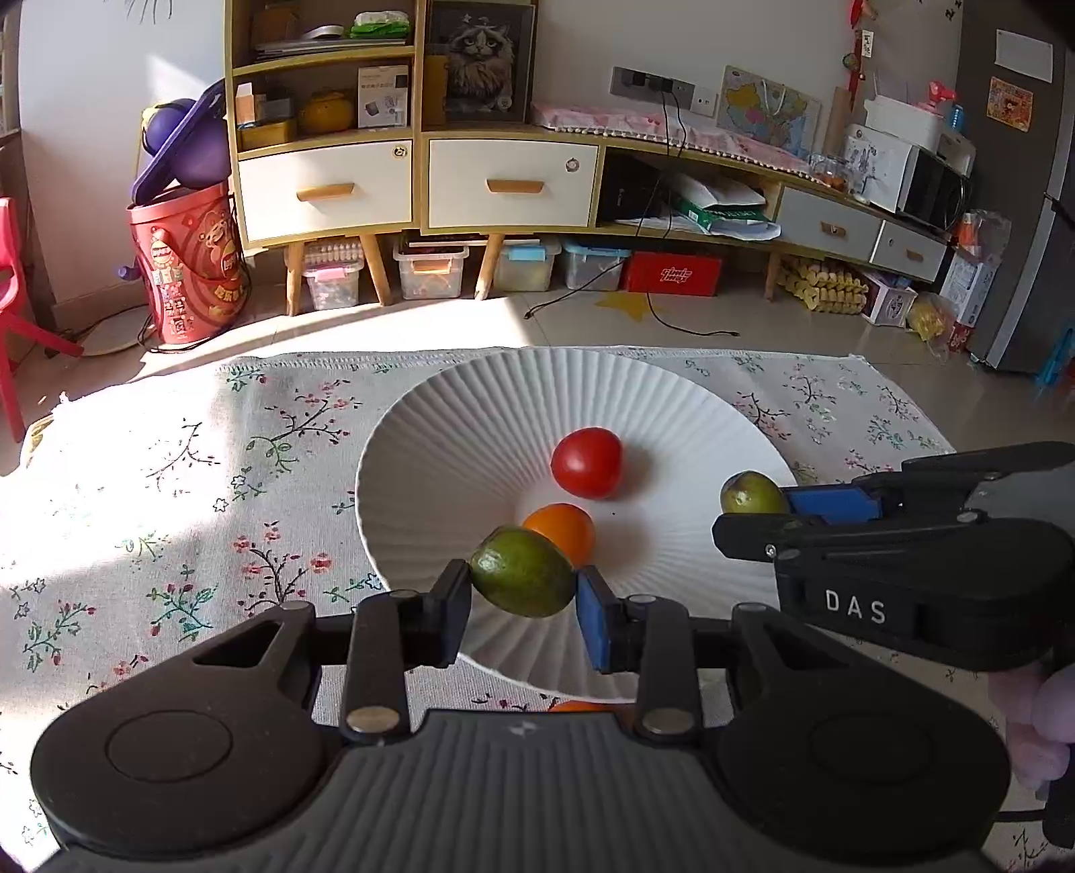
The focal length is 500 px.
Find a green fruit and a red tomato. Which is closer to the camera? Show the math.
Green fruit: pixel (517, 568), depth ≈ 14.3 cm
Red tomato: pixel (588, 458), depth ≈ 24.4 cm
Comparison: 14.3 < 24.4
Closer to the camera: green fruit
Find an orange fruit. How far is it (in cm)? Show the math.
Position in the image: (562, 522)
Edges: (540, 508), (592, 549)
Size in the image = √((592 − 540)² + (549 − 508)²) = 66 px
True size ≈ 2.8 cm
Distance from the camera = focal length × true size ÷ size in the image = 500 × 2.8 ÷ 66 = 21.2 cm
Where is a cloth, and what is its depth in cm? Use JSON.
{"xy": [177, 504], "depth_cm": 23.1}
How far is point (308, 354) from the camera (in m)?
0.332
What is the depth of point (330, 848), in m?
0.036
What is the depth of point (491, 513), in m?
0.241
